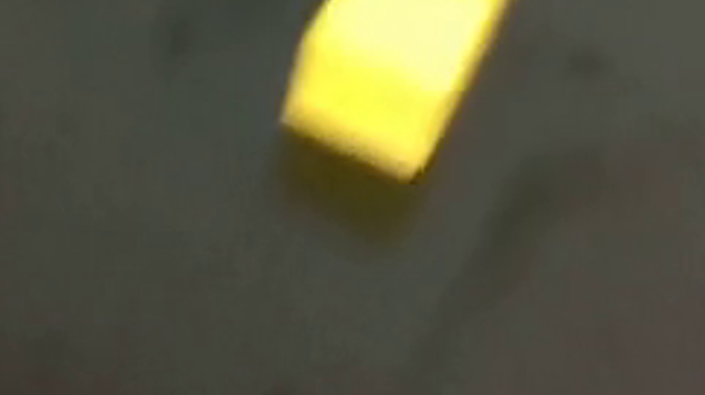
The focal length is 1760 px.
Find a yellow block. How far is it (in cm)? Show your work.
Position in the image: (393, 51)
Endpoints: (316, 14), (463, 88)
Apparent span = sqrt((463 - 316)^2 + (88 - 14)^2) = 165 px
Real span ≈ 3.4 cm
Depth = focal length * real span / apparent span = 1760 * 3.4 / 165 = 36.3 cm
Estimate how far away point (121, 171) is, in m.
0.377
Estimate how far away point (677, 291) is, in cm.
38.2
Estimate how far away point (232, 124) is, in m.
0.388
